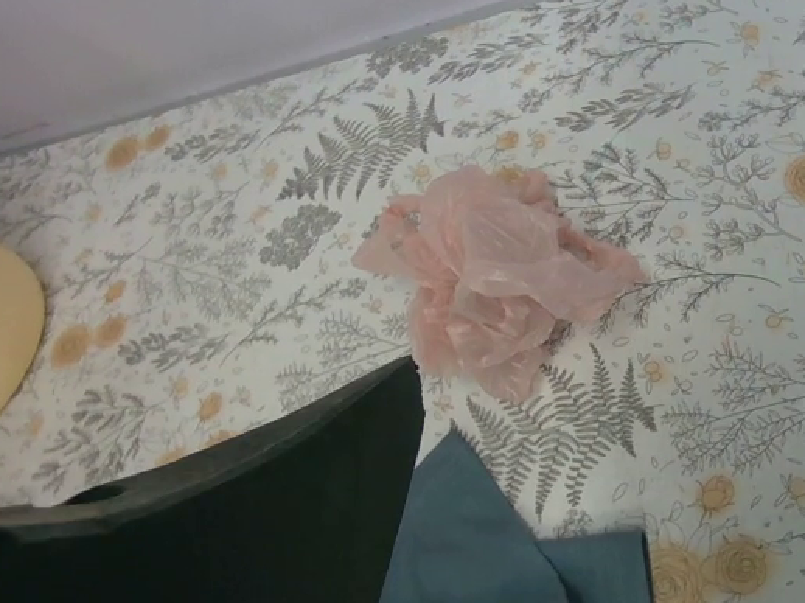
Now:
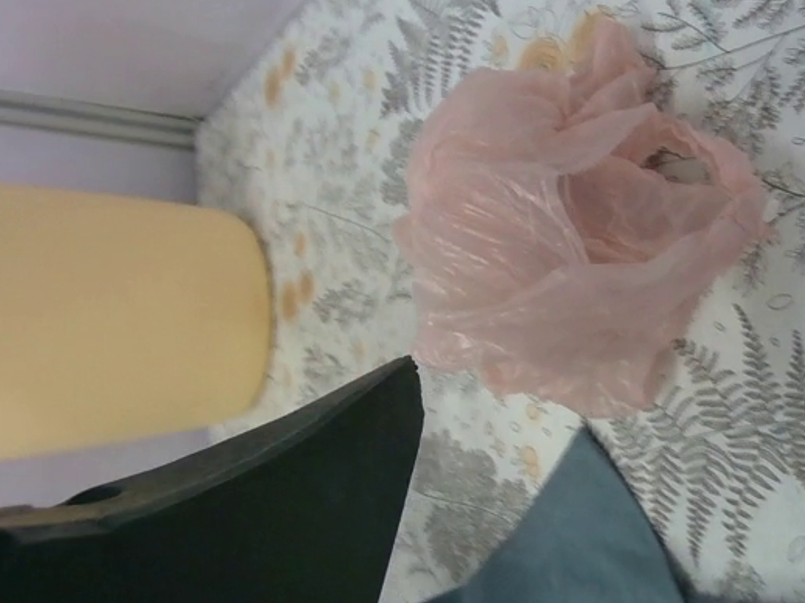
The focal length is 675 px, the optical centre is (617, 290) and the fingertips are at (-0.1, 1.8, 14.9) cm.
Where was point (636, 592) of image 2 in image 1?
[487, 546]
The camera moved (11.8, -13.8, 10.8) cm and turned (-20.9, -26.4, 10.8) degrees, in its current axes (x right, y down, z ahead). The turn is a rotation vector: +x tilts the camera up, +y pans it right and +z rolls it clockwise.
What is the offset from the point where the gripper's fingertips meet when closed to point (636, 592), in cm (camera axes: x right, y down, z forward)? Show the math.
Match in image 1: (487, 546)
Lens distortion: small
With the camera's turn undone = (487, 546) rotated by (20.9, 26.4, -10.8) degrees = (830, 279)
Shift in y = 279 - 592 = -313 px
Pixels from centre = 279 - 290 = -11 px
Depth = (focal length * move down - pixels from centre * move ahead) / shift = (675 * (-13.8) - (-11) * 10.8) / (-313) = (-9315 - (-118.8)) / (-313) = -9196.2 / (-313) = 29.4 cm
Right of the camera = (x - centre x) * depth / focal length = (636 - 617) * 29.4 / 675 = 0.8 cm
Down from the camera = (y - centre y) * depth / focal length = (592 - 290) * 29.4 / 675 = 13.2 cm
Offset = (right, down, depth) - fingertips = (0.8, 13.2, 29.4) - (-0.1, 1.8, 14.9) = (0.9, 11.4, 14.5) cm
Between the fingers? no
